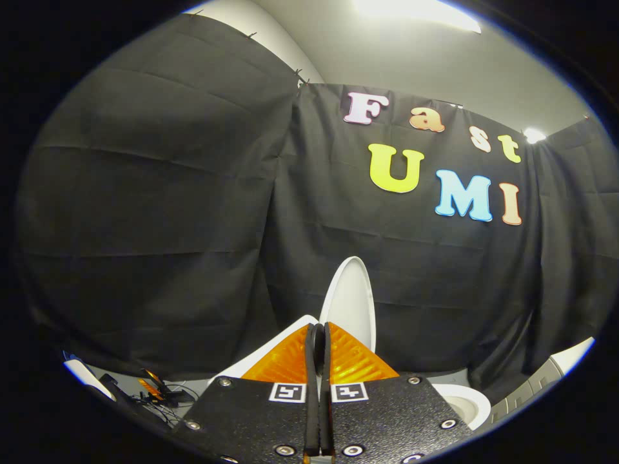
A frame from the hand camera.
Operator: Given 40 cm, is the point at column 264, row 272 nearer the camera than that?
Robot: no
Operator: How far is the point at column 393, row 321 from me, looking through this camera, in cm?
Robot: 95.3 cm
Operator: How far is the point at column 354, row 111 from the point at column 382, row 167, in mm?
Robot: 496 mm
